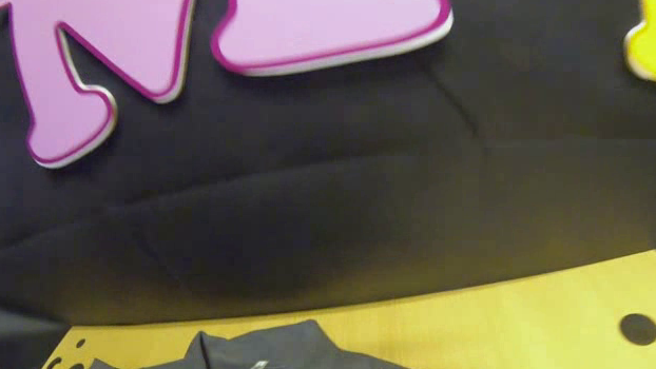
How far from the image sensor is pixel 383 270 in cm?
34.6

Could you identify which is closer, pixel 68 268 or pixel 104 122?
pixel 104 122

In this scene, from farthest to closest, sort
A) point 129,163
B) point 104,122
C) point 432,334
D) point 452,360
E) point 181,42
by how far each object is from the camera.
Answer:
point 432,334
point 452,360
point 129,163
point 104,122
point 181,42

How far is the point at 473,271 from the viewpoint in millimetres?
351

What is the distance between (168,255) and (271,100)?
0.22 meters

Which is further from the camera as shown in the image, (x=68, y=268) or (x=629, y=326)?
(x=68, y=268)

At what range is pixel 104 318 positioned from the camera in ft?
1.48

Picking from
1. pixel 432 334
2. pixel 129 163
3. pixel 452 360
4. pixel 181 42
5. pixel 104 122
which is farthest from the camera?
pixel 432 334

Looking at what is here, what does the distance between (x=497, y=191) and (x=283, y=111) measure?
0.19 meters

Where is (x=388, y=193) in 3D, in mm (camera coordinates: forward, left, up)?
(279, -50, -8)

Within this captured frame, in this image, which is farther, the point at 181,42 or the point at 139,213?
the point at 139,213

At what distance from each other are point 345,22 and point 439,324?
0.35 meters

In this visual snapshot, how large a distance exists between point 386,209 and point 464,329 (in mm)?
189

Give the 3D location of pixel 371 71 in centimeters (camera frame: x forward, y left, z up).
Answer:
(21.6, -2.8, 8.8)

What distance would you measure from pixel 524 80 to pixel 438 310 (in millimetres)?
304

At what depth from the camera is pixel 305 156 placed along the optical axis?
0.26m

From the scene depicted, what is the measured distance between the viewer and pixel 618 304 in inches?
10.64

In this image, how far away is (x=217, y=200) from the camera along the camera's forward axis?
284mm

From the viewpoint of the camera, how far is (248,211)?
29.1cm

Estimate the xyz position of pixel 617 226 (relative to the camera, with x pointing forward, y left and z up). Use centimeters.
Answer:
(29.0, -33.8, -3.1)

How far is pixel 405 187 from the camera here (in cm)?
27.4

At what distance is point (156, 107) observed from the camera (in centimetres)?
22.7

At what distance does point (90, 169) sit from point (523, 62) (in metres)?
0.36
